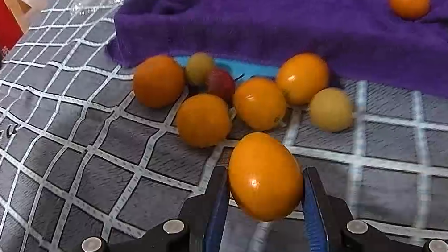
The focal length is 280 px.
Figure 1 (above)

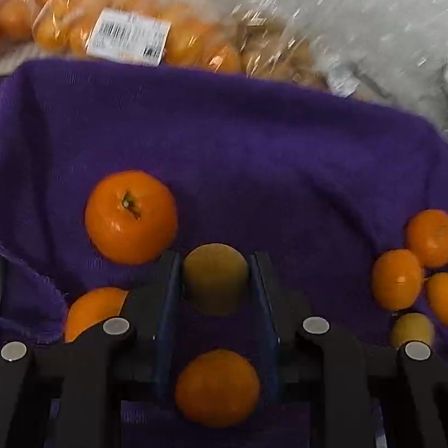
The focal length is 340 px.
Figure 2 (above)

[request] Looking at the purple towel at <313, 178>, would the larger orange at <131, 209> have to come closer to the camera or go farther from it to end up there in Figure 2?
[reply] farther
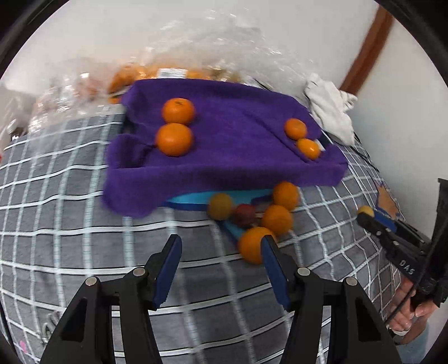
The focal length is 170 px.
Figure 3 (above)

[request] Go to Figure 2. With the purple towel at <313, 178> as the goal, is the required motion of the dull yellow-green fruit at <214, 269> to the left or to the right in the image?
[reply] right
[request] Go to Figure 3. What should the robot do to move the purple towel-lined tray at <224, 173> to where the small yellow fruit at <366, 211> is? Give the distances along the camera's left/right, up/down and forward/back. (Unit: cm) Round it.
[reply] right by 19 centimetres, down by 4 centimetres, forward by 0 centimetres
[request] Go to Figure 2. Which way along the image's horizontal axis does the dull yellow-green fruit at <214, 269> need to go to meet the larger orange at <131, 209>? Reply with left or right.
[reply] left
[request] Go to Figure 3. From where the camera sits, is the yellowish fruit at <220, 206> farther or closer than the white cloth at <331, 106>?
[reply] closer
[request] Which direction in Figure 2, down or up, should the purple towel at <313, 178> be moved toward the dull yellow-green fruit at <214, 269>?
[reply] down
